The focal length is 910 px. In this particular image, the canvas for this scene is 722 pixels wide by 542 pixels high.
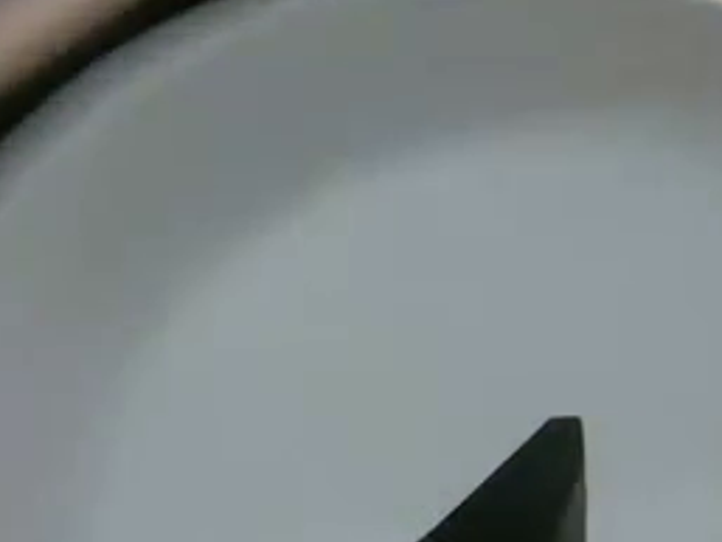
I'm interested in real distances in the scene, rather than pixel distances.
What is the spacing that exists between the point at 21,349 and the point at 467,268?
10.1cm

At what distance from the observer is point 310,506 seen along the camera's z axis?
19.5 centimetres

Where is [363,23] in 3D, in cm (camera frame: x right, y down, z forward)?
(0.1, -4.4, 16.6)

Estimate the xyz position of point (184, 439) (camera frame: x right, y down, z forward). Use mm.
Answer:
(-36, 36, 206)

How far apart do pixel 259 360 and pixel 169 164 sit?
0.140ft

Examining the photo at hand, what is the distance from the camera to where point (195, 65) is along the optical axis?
0.172m

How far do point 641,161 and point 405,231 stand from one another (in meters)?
0.048

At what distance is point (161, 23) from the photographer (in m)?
0.189

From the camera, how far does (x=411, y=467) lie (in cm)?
18.5

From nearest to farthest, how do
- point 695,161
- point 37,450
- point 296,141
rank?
point 695,161 < point 296,141 < point 37,450

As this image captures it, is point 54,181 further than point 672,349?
Yes

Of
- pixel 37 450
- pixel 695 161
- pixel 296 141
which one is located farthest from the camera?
pixel 37 450

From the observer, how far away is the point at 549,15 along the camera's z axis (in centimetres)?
16.2

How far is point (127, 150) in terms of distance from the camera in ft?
0.611

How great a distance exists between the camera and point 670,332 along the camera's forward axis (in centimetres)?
16.0

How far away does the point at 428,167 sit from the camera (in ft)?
0.580

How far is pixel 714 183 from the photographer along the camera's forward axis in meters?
0.154

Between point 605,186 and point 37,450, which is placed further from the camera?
point 37,450

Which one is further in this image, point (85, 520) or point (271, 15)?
point (85, 520)

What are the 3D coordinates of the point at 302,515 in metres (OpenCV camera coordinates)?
(-0.011, 0.051, 0.196)

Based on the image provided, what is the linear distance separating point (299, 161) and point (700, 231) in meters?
0.080

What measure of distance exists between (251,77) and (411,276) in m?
0.047
